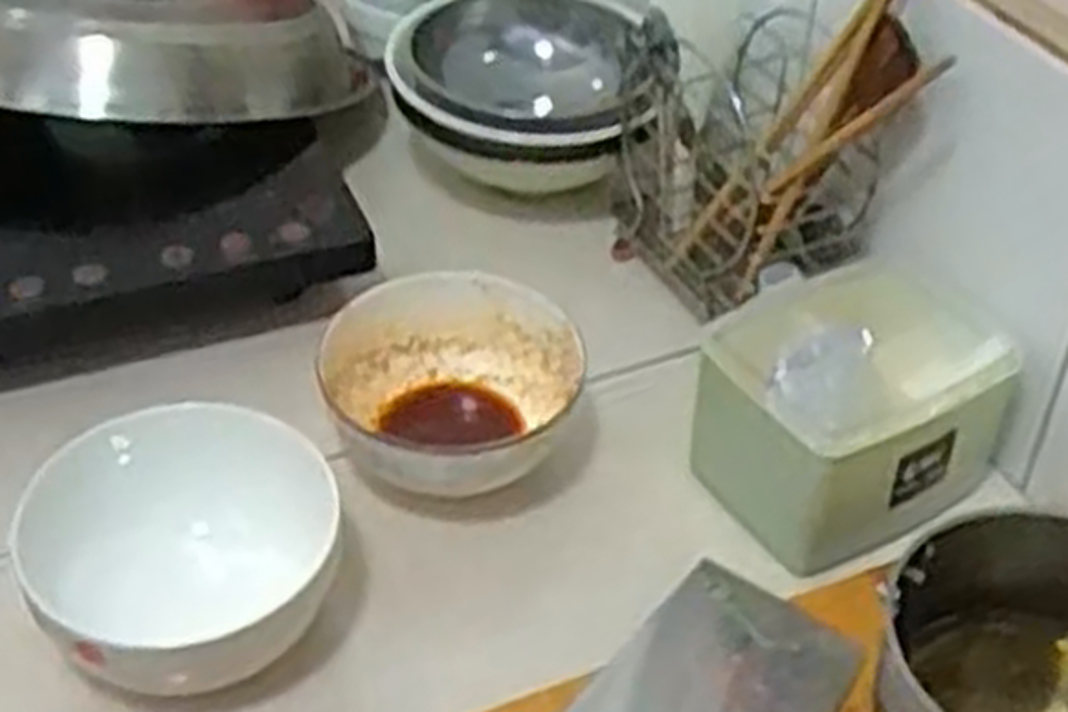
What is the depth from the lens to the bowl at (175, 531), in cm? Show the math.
Opposite edges: (8, 543), (342, 543)
True size parallel to the image plane ≈ 16.3 cm
Apparent size = 342 - 8 = 334 px
Focal length ≈ 1450 px
Distance = focal length × true size / apparent size = 1450 × 16.3 / 334 = 70.8 cm
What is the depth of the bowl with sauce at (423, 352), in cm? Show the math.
Opposite edges: (315, 379), (585, 379)
True size parallel to the image plane ≈ 14.9 cm
Apparent size = 585 - 315 = 270 px
Distance = focal length × true size / apparent size = 1450 × 14.9 / 270 = 80.0 cm
